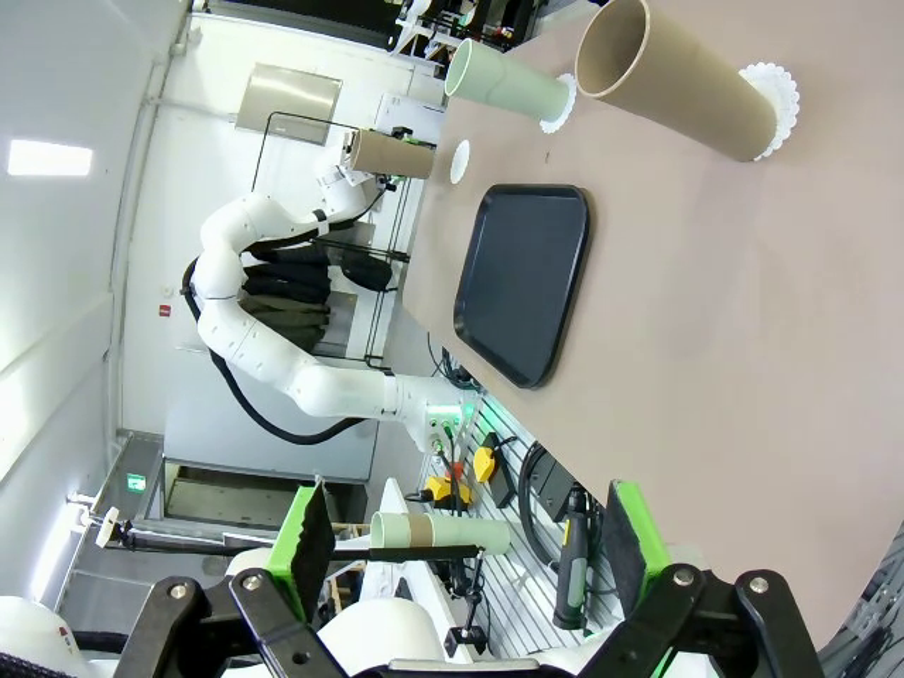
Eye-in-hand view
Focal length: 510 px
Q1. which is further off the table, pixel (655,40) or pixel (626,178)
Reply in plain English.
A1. The one that's higher is pixel (655,40).

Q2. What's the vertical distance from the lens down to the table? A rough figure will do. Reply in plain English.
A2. The camera is 35 cm above the table.

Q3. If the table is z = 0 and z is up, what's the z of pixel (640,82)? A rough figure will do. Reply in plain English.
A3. Measured up from the table, pixel (640,82) is at 15 cm.

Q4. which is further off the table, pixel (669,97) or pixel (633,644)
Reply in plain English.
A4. The one that's higher is pixel (633,644).

